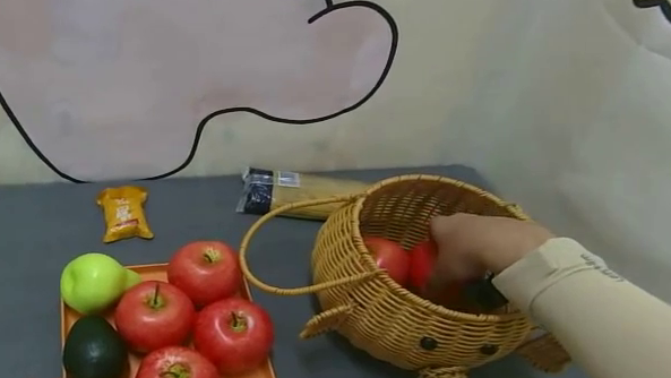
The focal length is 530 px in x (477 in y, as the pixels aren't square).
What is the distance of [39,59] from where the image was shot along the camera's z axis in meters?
0.56

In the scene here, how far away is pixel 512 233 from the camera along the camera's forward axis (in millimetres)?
515

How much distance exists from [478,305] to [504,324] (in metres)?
0.04

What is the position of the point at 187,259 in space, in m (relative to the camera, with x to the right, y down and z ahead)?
(-0.156, 0.083, 0.552)

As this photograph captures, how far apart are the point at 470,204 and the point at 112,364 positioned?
447 mm

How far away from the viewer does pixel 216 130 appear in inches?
28.15

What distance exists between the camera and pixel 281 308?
625 mm

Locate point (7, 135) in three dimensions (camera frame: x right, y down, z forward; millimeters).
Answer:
(-408, -82, 599)

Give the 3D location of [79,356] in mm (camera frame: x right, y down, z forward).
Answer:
(-236, 174, 444)

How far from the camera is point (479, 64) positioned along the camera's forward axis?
31.05 inches

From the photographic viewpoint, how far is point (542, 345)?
59.0 cm

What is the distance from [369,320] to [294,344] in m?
0.11

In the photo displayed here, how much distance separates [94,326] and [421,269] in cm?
37.2

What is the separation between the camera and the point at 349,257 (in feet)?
1.79

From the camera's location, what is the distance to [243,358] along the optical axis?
501 millimetres

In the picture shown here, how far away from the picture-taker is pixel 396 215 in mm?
722

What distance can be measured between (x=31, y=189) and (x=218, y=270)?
1.020 feet
